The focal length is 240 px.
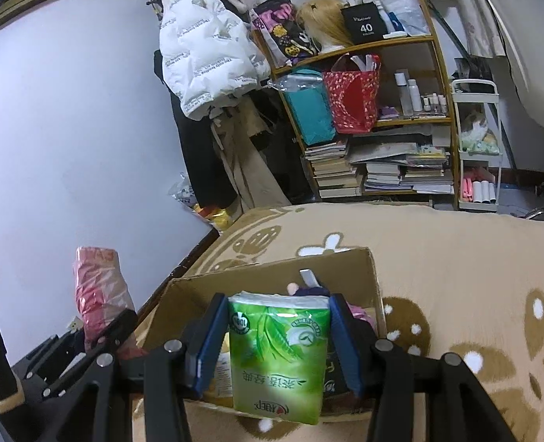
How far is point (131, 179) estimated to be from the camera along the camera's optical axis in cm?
102.9

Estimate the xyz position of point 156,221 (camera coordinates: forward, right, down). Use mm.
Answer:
(1148, -595, -6)

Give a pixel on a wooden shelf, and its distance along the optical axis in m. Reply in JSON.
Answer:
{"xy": [392, 44], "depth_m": 0.628}

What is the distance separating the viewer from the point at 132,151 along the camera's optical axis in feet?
3.344

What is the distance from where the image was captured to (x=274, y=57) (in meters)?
0.846

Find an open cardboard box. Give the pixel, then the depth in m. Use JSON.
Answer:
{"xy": [274, 283], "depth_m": 0.257}

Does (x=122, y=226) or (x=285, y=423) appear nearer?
(x=285, y=423)

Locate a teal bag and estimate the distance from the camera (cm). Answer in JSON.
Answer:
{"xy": [309, 110], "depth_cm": 88.8}

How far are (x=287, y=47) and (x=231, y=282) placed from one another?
0.944 meters

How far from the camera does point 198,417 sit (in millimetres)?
226

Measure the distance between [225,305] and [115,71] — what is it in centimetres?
136.8

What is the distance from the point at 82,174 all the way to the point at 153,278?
648mm

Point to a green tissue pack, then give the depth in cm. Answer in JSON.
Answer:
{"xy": [276, 353], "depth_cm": 9.8}

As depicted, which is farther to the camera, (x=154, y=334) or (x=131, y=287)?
(x=131, y=287)

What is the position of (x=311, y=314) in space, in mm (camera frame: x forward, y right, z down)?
(97, 17, 40)

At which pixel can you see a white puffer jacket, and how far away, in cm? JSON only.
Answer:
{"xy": [204, 63], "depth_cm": 68.7}

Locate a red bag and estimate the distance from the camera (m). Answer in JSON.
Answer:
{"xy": [352, 98], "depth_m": 0.767}

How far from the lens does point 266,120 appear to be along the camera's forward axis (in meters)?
1.110

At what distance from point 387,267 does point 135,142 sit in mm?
1197

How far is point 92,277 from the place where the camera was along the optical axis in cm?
15.7

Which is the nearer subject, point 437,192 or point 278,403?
point 278,403

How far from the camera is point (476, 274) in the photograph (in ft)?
0.767

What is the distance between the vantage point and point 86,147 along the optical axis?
2.762 ft
